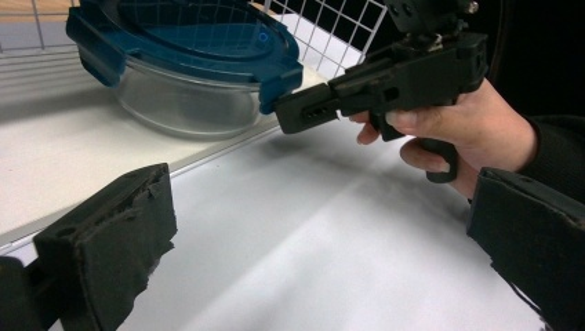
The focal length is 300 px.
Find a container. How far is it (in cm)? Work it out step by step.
Pixel: (186, 104)
Edge pixels: (86, 68), (304, 68)
Span in pixels = 304 - 86 = 218 px
Real span ≈ 14.8 cm
Depth = focal length * real span / span in pixels = 300 * 14.8 / 218 = 20.4 cm
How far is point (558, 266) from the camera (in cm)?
6.4
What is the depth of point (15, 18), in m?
0.256
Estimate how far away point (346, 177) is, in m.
0.277
